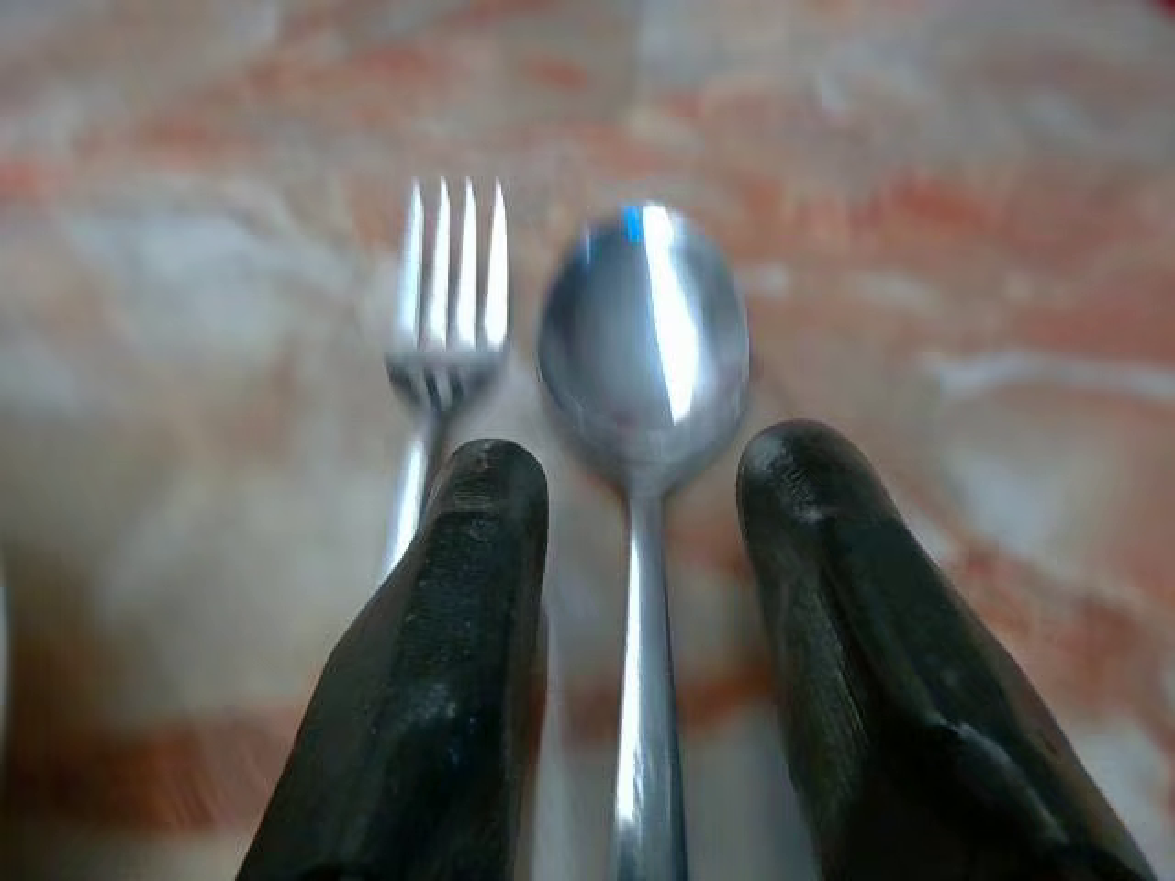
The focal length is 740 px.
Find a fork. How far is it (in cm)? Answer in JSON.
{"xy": [450, 325], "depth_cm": 15.2}
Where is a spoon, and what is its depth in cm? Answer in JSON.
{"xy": [643, 338], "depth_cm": 12.7}
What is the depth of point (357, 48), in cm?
25.4
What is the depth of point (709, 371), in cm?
13.0
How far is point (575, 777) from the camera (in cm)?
9.5
